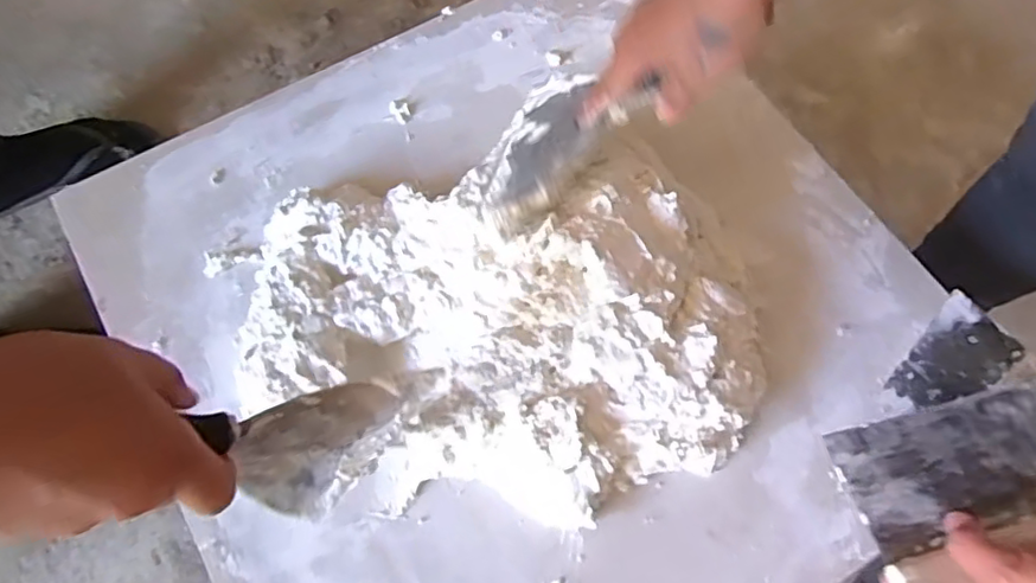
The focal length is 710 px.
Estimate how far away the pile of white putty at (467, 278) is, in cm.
51.9
